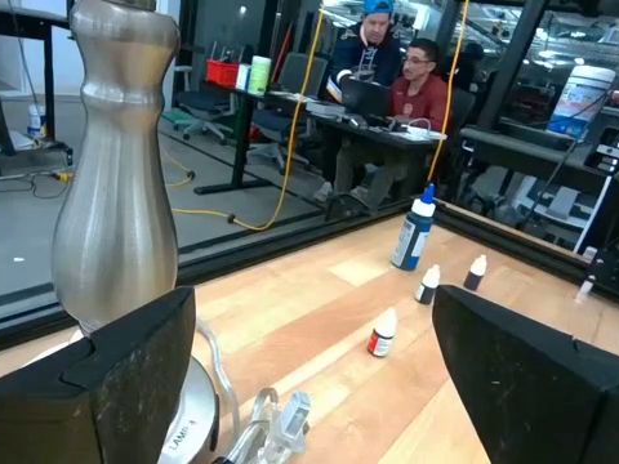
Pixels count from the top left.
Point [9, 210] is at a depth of 210.7 cm.
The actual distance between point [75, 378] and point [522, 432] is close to 7.5 cm.
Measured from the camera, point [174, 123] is 403.3 cm away.
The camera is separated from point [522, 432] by 7.5 cm.
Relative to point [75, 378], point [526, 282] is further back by 58.4 cm.
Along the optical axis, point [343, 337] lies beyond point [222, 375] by 8.9 cm.
